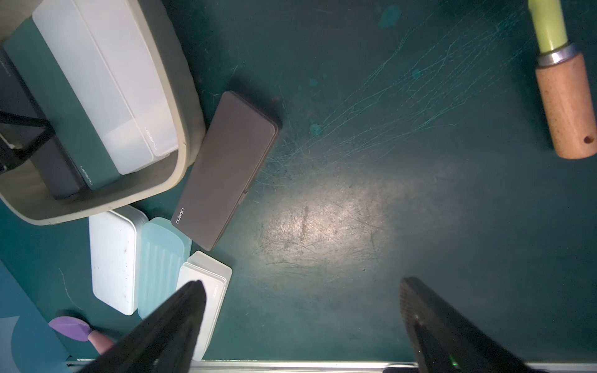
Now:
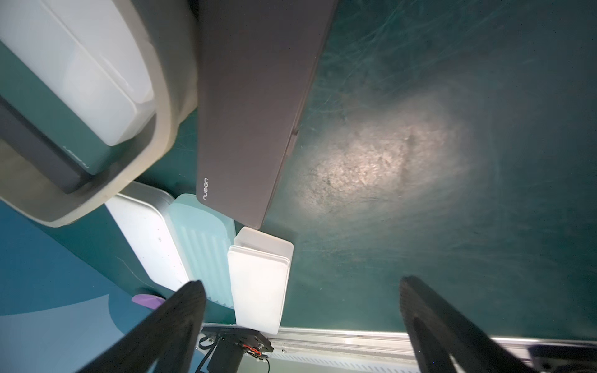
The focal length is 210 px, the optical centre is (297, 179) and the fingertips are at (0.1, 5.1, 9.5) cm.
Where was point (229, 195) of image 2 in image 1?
[196, 221]
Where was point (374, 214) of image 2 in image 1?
[287, 251]
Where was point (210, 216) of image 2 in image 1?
[175, 237]
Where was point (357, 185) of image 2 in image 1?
[278, 230]
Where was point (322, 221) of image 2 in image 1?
[254, 252]
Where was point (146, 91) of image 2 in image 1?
[164, 151]
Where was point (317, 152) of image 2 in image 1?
[257, 205]
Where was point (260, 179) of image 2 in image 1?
[219, 216]
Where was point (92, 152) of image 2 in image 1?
[103, 174]
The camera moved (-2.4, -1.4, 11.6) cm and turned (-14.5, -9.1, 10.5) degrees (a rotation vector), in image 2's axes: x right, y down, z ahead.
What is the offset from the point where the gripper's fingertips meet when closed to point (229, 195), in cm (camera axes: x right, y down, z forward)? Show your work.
Same point in image 1: (196, 221)
Lens distortion: small, but non-square pixels can throw off triangulation
Estimated depth ≈ 18.2 cm
Right of the camera = (x - centre x) * depth / focal length = (229 - 297) * 18.2 / 210 = -5.9 cm
Down from the camera = (y - centre y) * depth / focal length = (195 - 179) * 18.2 / 210 = 1.4 cm
Offset = (right, down, depth) - fingertips = (-5.9, 1.4, 18.2) - (0.1, 5.1, 9.5) = (-6.0, -3.7, 8.7) cm
Would closing now pinch that exact spot? no
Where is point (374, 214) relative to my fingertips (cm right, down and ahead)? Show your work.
Same point in image 1: (287, 251)
Lens distortion: small
Corrected for the turn = (287, 251) rotated by (14.5, 9.1, -10.5) degrees = (328, 193)
Parallax in x = 328 - 374 = -46 px
Pixels from centre = 328 - 297 = 31 px
Depth = (focal length * move right - pixels from centre * move ahead) / parallax = (210 * (-2.4) - 31 * 11.6) / (-46) = (-504 - 359.6) / (-46) = -863.6 / (-46) = 18.8 cm
Right of the camera ≈ 6.9 cm
Down from the camera ≈ 2.9 cm
Offset = (right, down, depth) - fingertips = (6.9, 2.9, 18.8) - (0.1, 5.1, 9.5) = (6.8, -2.2, 9.3) cm
Would closing now pinch that exact spot? no
